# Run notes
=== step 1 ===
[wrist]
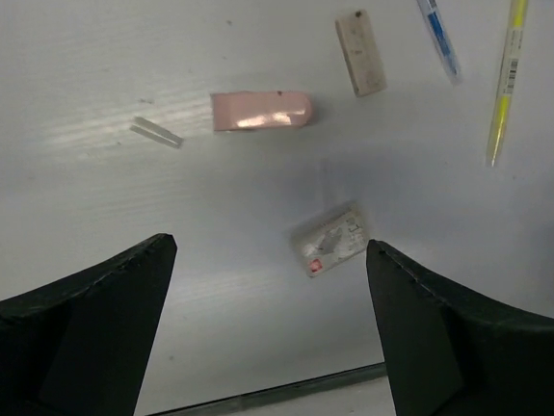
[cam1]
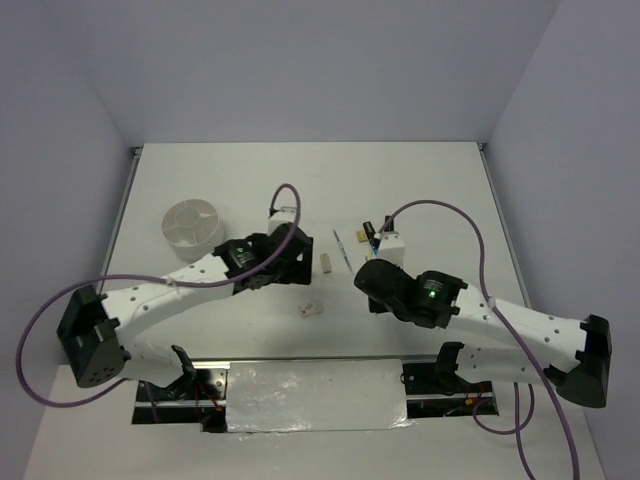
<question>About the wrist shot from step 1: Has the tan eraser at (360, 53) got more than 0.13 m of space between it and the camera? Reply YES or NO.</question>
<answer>YES.</answer>
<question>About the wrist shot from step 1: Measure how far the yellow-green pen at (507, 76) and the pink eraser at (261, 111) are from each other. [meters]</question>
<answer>About 0.187 m, straight-line.</answer>
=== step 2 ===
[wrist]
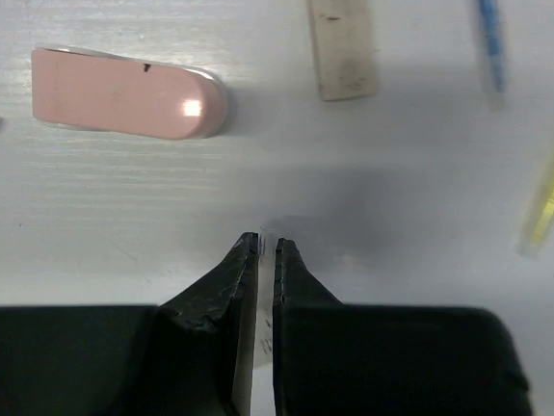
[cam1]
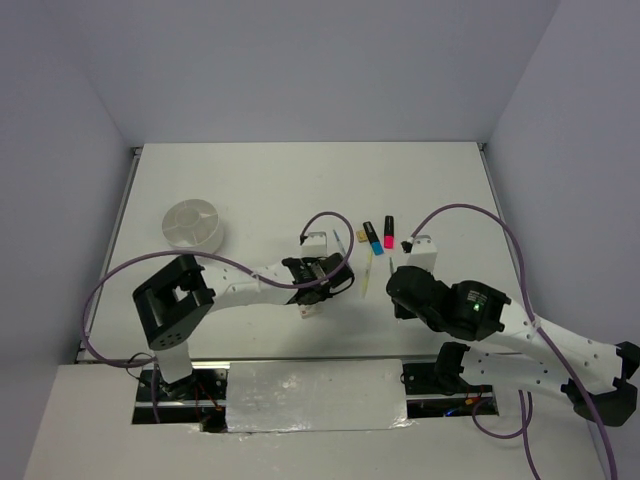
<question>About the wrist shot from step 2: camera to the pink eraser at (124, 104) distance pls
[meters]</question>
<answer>Roughly 0.117 m from the viewpoint.</answer>
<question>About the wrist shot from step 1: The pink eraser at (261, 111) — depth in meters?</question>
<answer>Roughly 0.232 m.</answer>
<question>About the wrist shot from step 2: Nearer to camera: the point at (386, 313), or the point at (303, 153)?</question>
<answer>That would be the point at (386, 313).</answer>
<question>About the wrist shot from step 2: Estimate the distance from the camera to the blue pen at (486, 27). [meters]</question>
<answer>Close to 0.147 m.</answer>
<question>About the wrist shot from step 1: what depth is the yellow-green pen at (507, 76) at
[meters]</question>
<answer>0.271 m or so.</answer>
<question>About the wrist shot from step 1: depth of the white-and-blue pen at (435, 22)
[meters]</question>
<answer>0.259 m from the camera.</answer>
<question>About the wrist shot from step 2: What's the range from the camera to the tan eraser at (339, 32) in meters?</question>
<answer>0.137 m or so.</answer>
